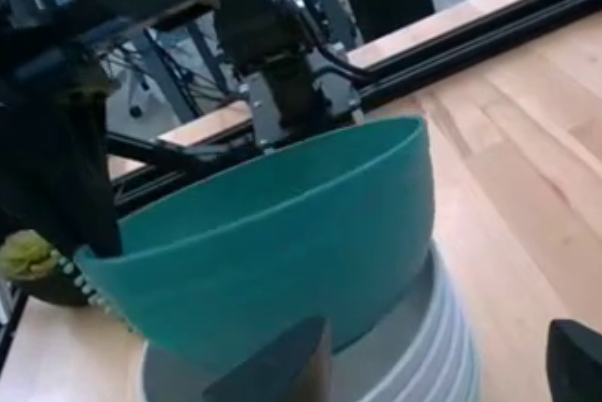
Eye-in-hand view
- teleop check: sideways distance from claw to the teal bowl at (265, 252) in centimetres?
- left 5.1 cm
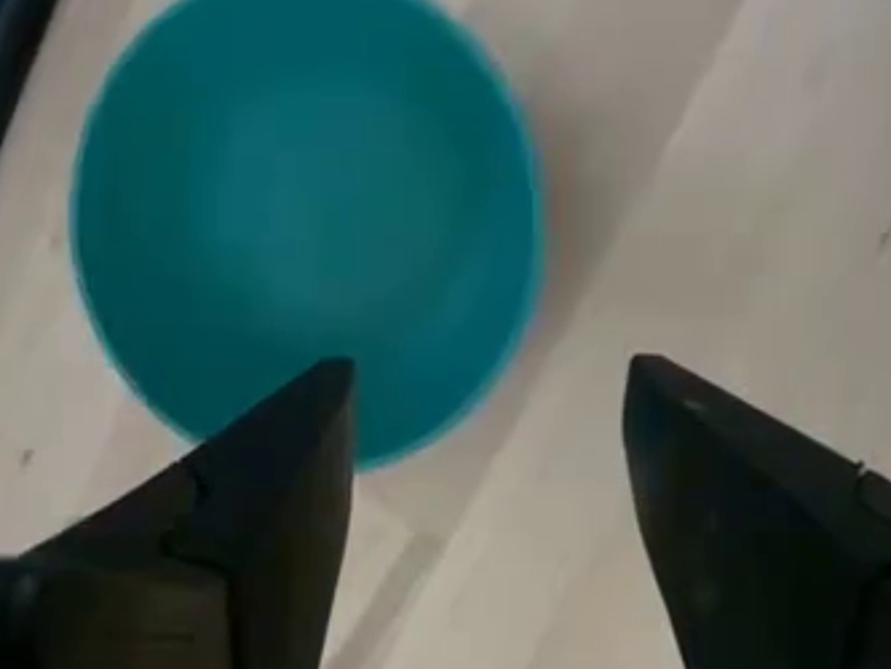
- teleop check: sideways distance from claw to the dark teal bowl at (306, 202) in centimetres?
- left 5.0 cm
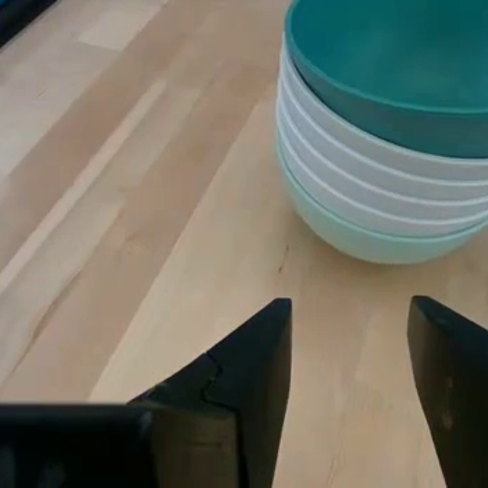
- teleop check: sideways distance from claw to the pale mint bowl at (381, 241) in centimetres?
- right 3.1 cm
